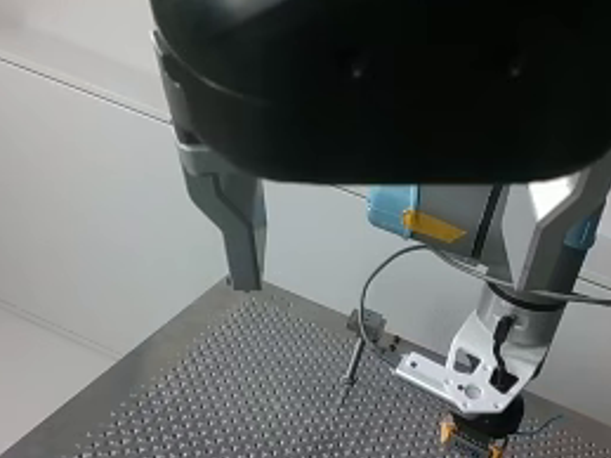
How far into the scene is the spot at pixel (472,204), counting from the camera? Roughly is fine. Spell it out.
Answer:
Sixty centimetres
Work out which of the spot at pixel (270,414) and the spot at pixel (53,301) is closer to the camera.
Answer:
The spot at pixel (270,414)
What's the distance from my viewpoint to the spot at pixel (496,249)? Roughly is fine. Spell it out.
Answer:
Sixty centimetres
